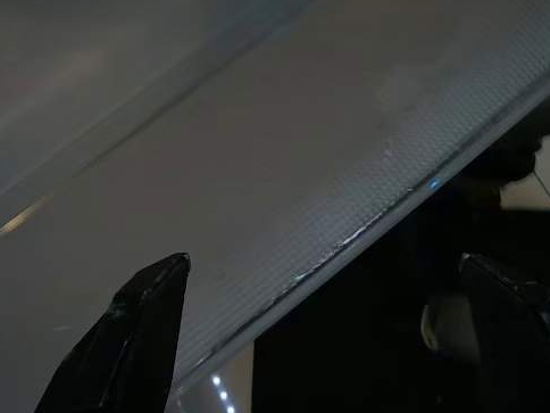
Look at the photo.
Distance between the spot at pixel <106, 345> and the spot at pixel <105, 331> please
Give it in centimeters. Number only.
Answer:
0.3
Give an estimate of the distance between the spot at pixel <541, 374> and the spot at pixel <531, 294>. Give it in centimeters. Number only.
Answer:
1.6
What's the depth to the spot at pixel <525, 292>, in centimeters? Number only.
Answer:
8.5
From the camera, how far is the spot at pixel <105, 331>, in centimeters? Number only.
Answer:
7.9
